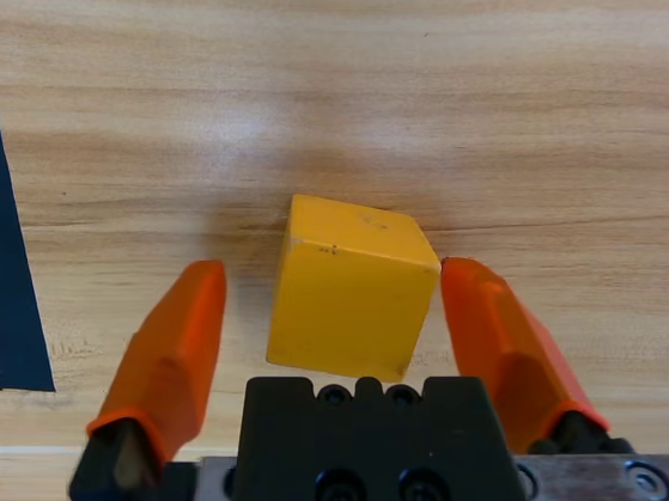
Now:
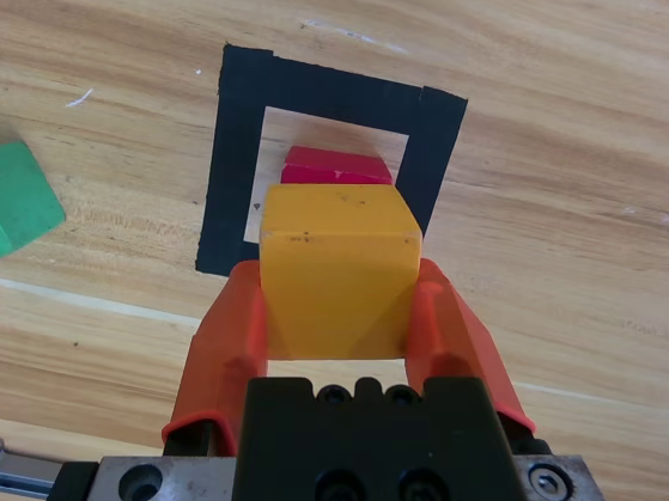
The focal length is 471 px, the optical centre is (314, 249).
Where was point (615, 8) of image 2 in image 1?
out of view
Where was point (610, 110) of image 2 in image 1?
[191, 91]
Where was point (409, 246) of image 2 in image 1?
moved
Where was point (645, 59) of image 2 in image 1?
[203, 12]
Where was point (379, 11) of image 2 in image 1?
out of view
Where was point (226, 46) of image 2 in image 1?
out of view
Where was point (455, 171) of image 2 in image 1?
[30, 212]
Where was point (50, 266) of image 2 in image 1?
out of view
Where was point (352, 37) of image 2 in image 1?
out of view
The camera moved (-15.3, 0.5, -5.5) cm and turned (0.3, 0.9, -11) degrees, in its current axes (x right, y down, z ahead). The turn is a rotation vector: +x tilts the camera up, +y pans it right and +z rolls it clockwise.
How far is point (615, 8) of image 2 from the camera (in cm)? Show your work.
In image 1: out of view, so can't triangulate
Depth by eye ≈ 18.0 cm
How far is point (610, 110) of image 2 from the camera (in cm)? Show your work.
In image 1: (191, 91)
Lens distortion: small
Without the rotation = (191, 91) rotated by (-0.3, -0.9, 11) degrees = (216, 72)
Disparity in x = 216 − 610 = -394 px
Pixels from centre = 216 − 314 = -98 px
Depth = (focal length × move right − pixels from centre × move ahead) / disparity = (471 × (-15.3) − (-98) × (-5.5)) / (-394) = (-7206.3 − 539) / (-394) = -7745.3 / (-394) = 19.7 cm
